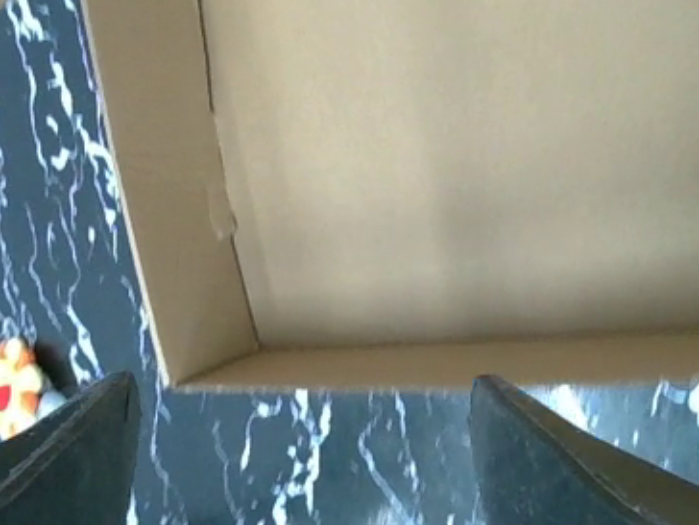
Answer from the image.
Between point (198, 14) and point (663, 425), the lens is nearest to point (663, 425).
Along the camera's viewing axis, point (171, 172) is 33.9 centimeters out.
Seen from the camera, point (673, 393) lies at a depth of 27.5 centimeters.
The camera sees point (260, 345) at a depth of 37.0 centimeters.
